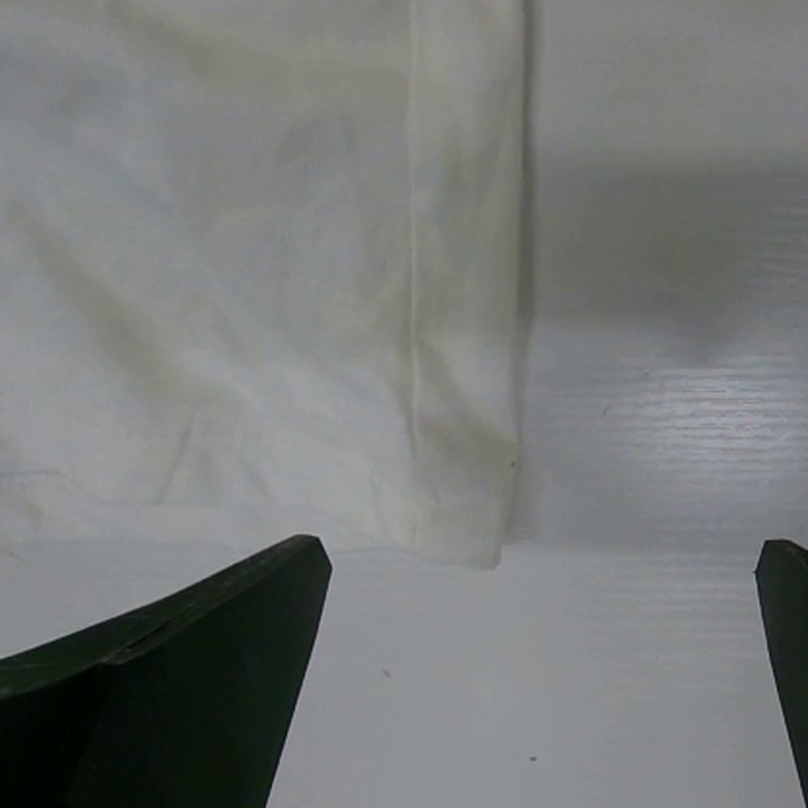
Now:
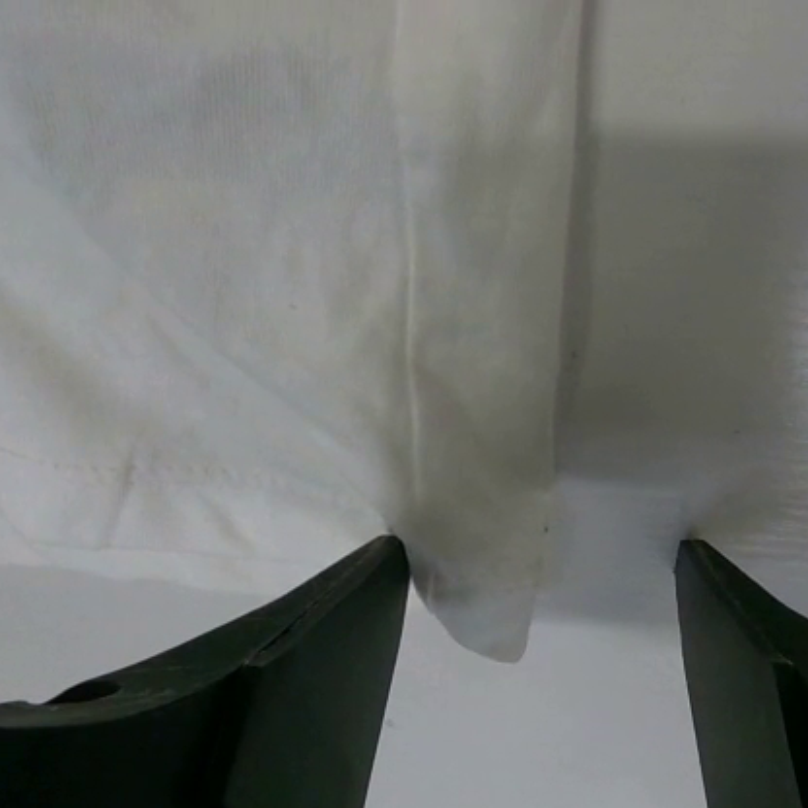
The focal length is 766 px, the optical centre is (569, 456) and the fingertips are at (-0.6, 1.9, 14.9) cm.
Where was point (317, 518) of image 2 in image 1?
[330, 470]
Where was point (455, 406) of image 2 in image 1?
[443, 366]
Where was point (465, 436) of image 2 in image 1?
[450, 390]
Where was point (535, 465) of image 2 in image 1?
[500, 414]
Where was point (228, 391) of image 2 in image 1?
[273, 365]
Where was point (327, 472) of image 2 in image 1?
[342, 428]
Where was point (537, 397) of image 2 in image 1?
[500, 359]
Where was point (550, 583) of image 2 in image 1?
[518, 508]
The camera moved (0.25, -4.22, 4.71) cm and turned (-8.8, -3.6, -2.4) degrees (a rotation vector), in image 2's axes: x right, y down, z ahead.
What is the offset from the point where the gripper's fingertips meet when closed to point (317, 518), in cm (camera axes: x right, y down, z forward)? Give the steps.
Match in image 1: (330, 470)
Lens distortion: small
Corrected for the turn = (330, 470) rotated by (8.8, 3.6, 2.4) degrees = (382, 343)
Parallax in y = 343 − 518 = -175 px
Pixels from centre = 343 − 456 = -113 px
Depth = (focal length × move down − pixels from centre × move ahead) / parallax = (766 × (-4.22) − (-113) × 4.71) / (-175) = (-3232.52 − (-532.23)) / (-175) = -2700.29 / (-175) = 15.4 cm
Right of the camera = (x − centre x) × depth / focal length = (317 − 569) × 15.4 / 766 = -5.1 cm
Down from the camera = (y − centre y) × depth / focal length = (518 − 456) × 15.4 / 766 = 1.2 cm
From the fingertips = (right, down, depth) − fingertips = (-5.1, 1.2, 15.4) − (-0.6, 1.9, 14.9) = (-4.5, -0.7, 0.5) cm
Between the fingers? maybe
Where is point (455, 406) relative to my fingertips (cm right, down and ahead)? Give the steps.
Match in image 1: (443, 366)
Lens distortion: small
Corrected for the turn = (443, 366) rotated by (8.8, 3.6, 2.4) degrees = (495, 240)
Parallax in y = 240 − 406 = -166 px
Pixels from centre = 240 − 456 = -216 px
Depth = (focal length × move down − pixels from centre × move ahead) / parallax = (766 × (-4.22) − (-216) × 4.71) / (-166) = (-3232.52 − (-1017.36)) / (-166) = -2215.16 / (-166) = 13.3 cm
Right of the camera = (x − centre x) × depth / focal length = (455 − 569) × 13.3 / 766 = -2.0 cm
Down from the camera = (y − centre y) × depth / focal length = (406 − 456) × 13.3 / 766 = -0.9 cm
From the fingertips = (right, down, depth) − fingertips = (-2.0, -0.9, 13.3) − (-0.6, 1.9, 14.9) = (-1.4, -2.8, -1.6) cm
Between the fingers? no
